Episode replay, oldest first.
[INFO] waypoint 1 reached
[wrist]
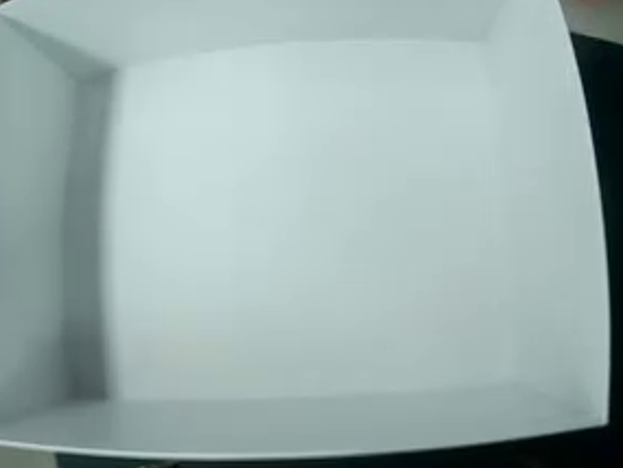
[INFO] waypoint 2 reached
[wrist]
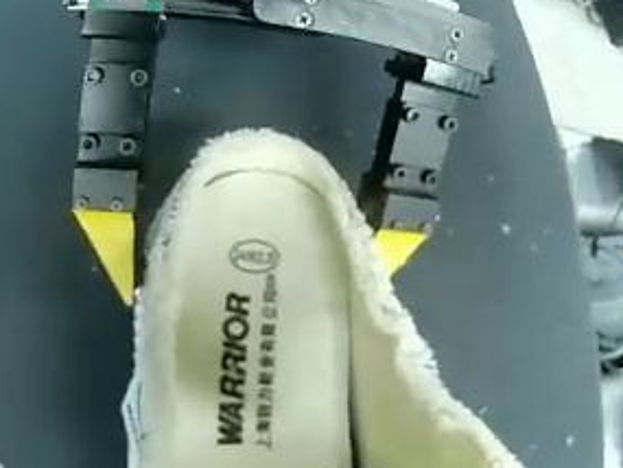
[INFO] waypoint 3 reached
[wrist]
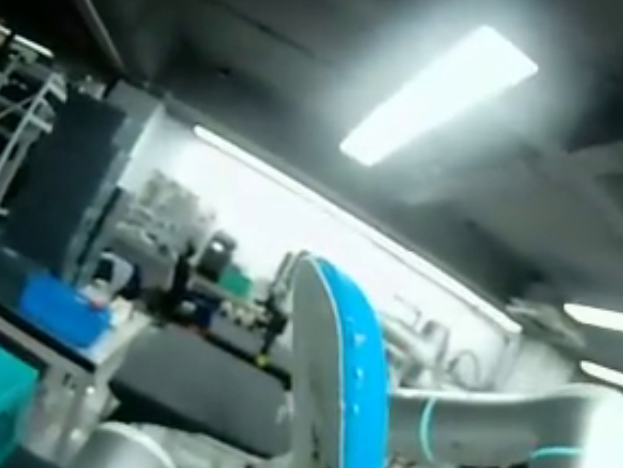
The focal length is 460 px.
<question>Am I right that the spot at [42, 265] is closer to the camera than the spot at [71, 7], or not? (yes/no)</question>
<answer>yes</answer>
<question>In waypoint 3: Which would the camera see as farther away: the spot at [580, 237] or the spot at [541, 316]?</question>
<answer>That would be the spot at [541, 316].</answer>
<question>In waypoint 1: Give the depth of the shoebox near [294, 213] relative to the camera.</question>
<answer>Somewhere near 35.3 centimetres.</answer>
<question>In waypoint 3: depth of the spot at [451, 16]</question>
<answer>250.9 centimetres.</answer>
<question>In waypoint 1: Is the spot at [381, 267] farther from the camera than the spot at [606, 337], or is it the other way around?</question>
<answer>Looks like the spot at [381, 267].</answer>
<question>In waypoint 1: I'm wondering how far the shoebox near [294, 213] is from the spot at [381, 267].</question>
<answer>Straight line: 7.8 centimetres.</answer>
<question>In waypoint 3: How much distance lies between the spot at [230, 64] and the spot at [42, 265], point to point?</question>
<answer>It comes to 345.1 centimetres.</answer>
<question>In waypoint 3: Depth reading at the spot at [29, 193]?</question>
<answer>About 167.4 centimetres from the camera.</answer>
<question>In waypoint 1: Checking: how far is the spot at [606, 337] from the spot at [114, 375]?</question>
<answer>35.2 centimetres</answer>
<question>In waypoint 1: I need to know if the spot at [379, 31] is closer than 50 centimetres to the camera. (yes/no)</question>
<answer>yes</answer>
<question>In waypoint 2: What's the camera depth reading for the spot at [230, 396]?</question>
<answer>It's roughly 14.4 centimetres from the lens.</answer>
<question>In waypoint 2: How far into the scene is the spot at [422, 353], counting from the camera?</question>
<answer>About 12.4 centimetres.</answer>
